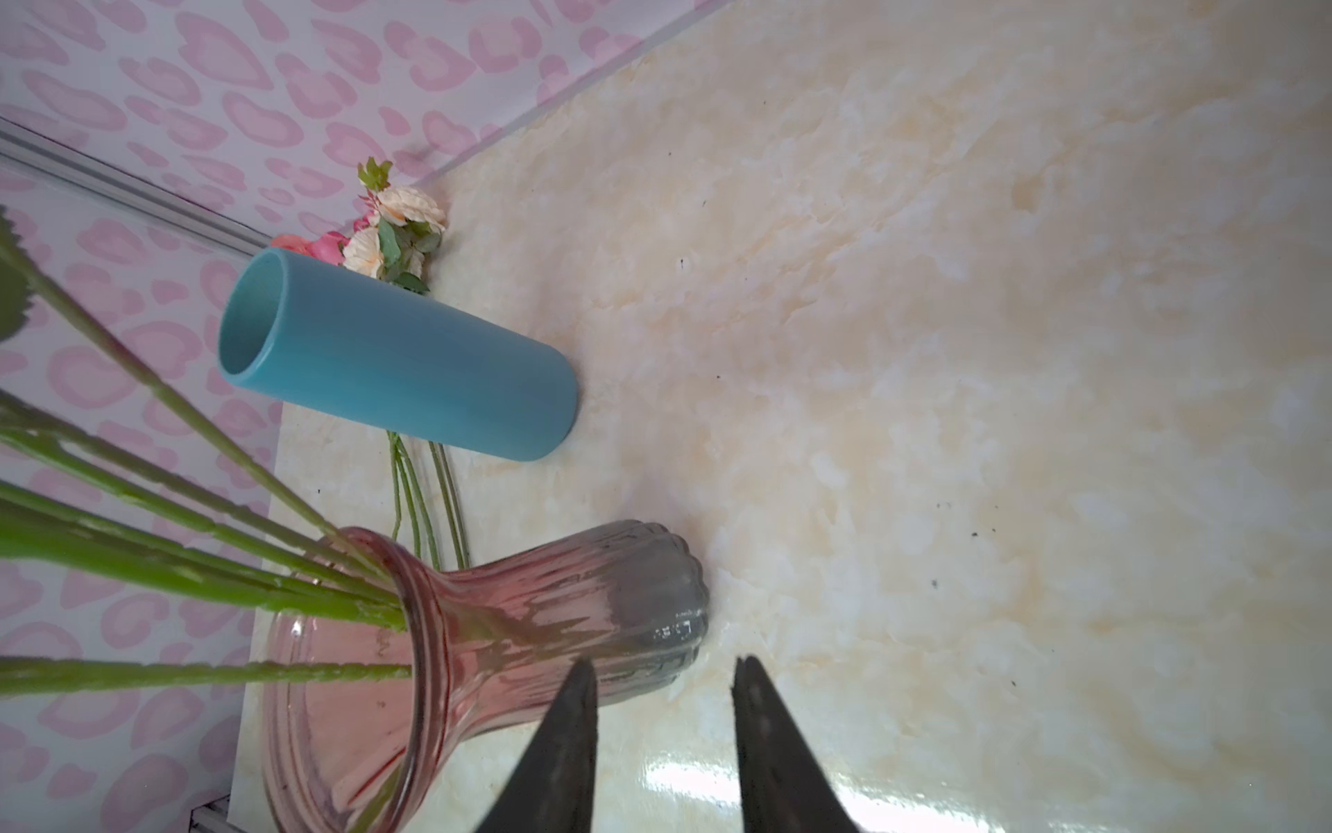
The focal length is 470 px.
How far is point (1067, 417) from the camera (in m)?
0.243
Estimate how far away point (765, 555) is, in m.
0.305
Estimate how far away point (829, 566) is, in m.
0.286
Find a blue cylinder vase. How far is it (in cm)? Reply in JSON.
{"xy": [330, 339], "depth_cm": 24.0}
